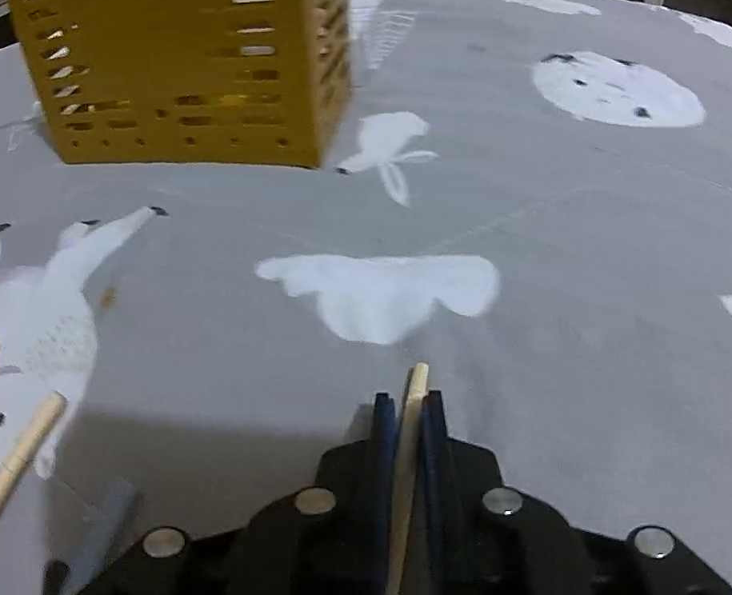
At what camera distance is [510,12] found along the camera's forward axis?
30.9 centimetres

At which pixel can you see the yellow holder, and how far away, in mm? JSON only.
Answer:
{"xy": [188, 24], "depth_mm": 161}

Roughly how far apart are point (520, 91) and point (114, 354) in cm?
22.8

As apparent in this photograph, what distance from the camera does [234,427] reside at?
0.13 metres

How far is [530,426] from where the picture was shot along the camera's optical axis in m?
0.13

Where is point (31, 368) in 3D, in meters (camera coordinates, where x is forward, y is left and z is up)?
(0.145, 0.119, -0.026)

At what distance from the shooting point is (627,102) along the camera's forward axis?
0.763 ft

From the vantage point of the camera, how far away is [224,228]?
0.598 feet

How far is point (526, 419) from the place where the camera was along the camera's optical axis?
12.9 cm

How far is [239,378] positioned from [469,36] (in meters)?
0.26

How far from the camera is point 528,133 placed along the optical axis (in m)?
0.21

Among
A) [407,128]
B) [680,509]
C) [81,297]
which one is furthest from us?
[407,128]

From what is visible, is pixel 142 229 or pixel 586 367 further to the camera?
pixel 142 229

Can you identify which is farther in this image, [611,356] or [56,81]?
[56,81]

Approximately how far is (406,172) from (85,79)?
0.16 m

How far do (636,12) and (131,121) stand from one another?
0.40 metres

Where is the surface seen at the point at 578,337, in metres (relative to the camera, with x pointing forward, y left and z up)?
(0.144, -0.066, -0.013)

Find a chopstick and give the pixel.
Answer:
(394, 593)

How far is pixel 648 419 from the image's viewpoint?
12.4 centimetres
